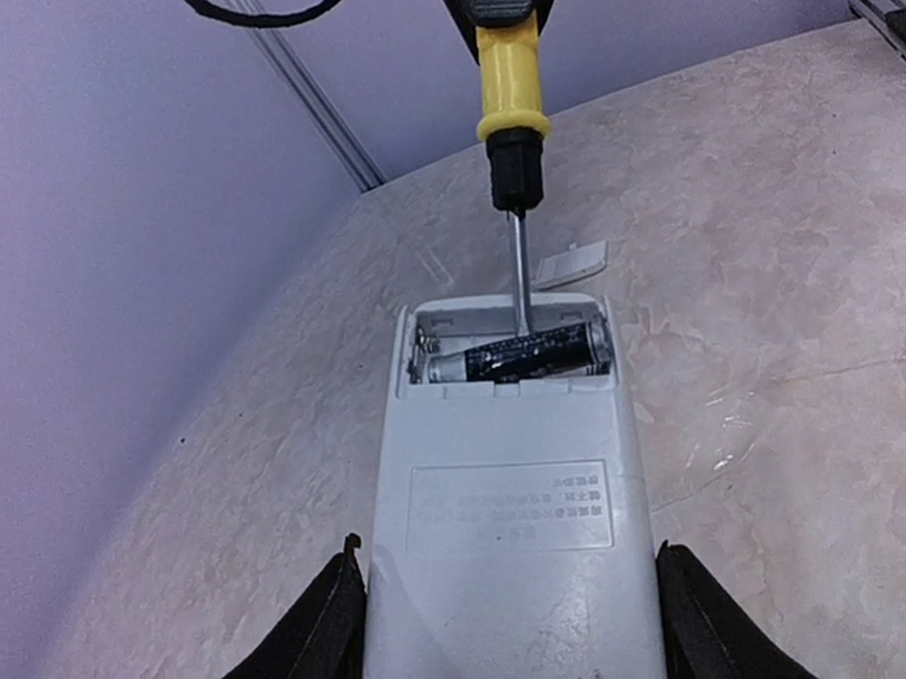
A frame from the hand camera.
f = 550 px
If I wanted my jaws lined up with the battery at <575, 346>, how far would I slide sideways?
1.6 centimetres right

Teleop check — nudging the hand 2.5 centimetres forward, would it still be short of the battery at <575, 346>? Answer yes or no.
yes

